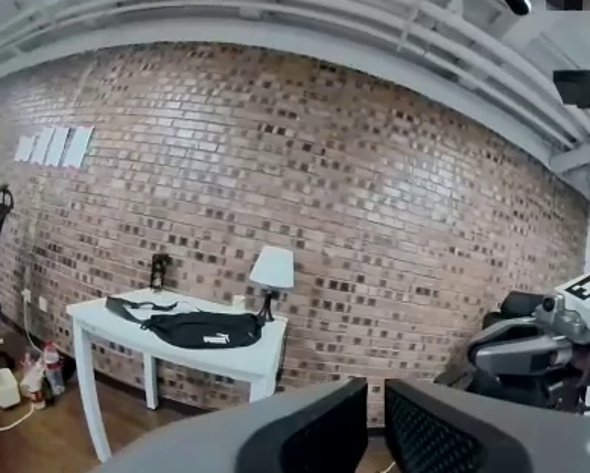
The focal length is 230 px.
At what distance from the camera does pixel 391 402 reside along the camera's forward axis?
82 mm

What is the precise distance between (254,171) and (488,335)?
1320 millimetres

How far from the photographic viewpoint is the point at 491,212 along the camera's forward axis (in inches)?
47.68

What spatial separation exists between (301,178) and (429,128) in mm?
910

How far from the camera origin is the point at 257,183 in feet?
4.331

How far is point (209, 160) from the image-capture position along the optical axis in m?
1.353

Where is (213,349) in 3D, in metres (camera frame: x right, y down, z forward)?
(-0.281, 0.353, 0.717)

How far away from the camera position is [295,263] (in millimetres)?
1264

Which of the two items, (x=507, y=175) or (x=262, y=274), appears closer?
(x=262, y=274)

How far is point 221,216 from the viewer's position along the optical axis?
131.5 cm

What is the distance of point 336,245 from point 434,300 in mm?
705

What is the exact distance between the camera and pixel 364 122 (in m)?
1.321

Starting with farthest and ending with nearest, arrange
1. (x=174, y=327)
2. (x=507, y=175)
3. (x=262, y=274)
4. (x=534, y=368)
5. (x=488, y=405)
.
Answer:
(x=507, y=175) > (x=262, y=274) > (x=174, y=327) > (x=534, y=368) > (x=488, y=405)

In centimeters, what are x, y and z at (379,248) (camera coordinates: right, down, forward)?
(47.3, 6.3, 124.3)

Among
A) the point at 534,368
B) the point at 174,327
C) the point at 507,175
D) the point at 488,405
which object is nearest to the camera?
the point at 488,405

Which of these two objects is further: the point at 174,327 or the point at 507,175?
the point at 507,175

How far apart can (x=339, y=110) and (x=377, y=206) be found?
2.107 ft

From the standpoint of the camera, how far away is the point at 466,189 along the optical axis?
1.239 meters

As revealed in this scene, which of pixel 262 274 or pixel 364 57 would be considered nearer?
pixel 262 274

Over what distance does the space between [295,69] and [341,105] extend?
402mm

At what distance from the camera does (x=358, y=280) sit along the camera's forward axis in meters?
1.234

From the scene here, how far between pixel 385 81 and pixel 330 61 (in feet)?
1.257

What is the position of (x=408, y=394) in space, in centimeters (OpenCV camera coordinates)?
(4.3, 6.6, 7.3)
